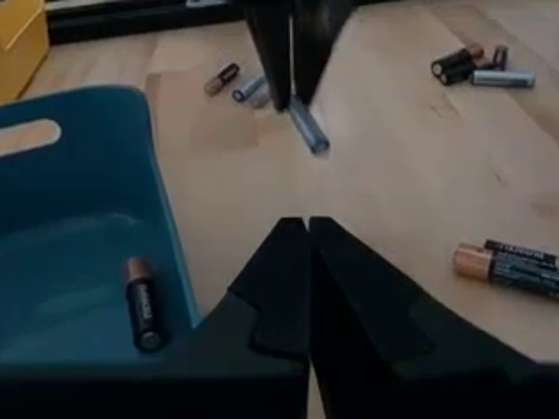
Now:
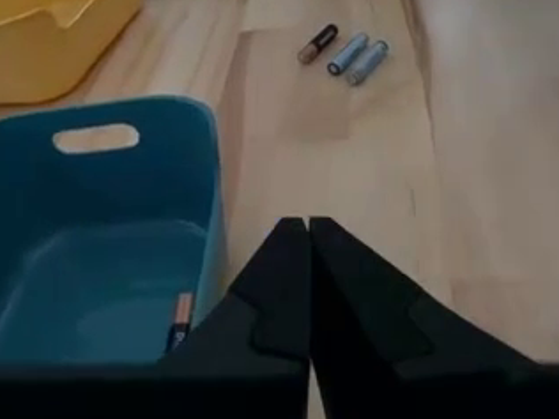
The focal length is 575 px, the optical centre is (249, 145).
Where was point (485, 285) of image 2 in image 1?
[385, 238]
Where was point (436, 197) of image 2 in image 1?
[337, 181]
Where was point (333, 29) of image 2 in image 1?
[235, 67]
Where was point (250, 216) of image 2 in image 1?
[172, 208]
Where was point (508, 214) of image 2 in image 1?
[397, 188]
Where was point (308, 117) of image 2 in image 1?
[219, 133]
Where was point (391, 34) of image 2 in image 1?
hidden
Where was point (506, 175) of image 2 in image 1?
[393, 162]
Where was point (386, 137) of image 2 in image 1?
[289, 142]
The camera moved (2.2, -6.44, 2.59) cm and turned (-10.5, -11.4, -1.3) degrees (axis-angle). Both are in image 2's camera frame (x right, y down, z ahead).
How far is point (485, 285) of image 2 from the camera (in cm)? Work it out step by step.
In image 1: (385, 238)
Lens distortion: small
Without the rotation = (385, 238) rotated by (10.5, 11.4, 1.3) degrees = (510, 139)
Disparity in y = 139 − 285 = -146 px
Pixels from centre = 139 − 145 = -6 px
Depth = (focal length × move down − pixels from centre × move ahead) / disparity = (575 × (-6.44) − (-6) × 2.59) / (-146) = (-3703 − (-15.54)) / (-146) = -3687.46 / (-146) = 25.3 cm
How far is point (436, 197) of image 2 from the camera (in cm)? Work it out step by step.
In image 1: (337, 181)
Lens distortion: small
Without the rotation = (337, 181) rotated by (10.5, 11.4, 1.3) degrees = (461, 77)
Disparity in y = 77 − 197 = -120 px
Pixels from centre = 77 − 145 = -68 px
Depth = (focal length × move down − pixels from centre × move ahead) / disparity = (575 × (-6.44) − (-68) × 2.59) / (-120) = (-3703 − (-176.12)) / (-120) = -3526.88 / (-120) = 29.4 cm
